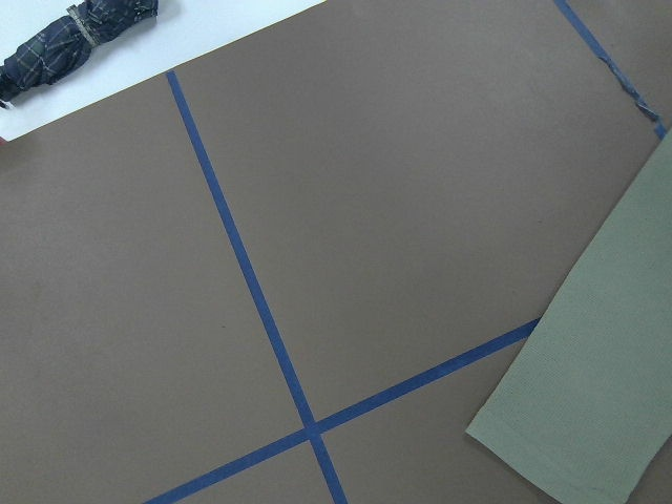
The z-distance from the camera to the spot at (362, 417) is 0.405 metres.
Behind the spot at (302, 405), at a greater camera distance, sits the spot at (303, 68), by 0.098 metres.
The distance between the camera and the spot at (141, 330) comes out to 0.445 metres.
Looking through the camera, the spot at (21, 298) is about 0.466 metres away.
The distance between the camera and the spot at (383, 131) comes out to 0.480 metres.
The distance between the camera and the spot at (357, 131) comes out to 0.482 metres.
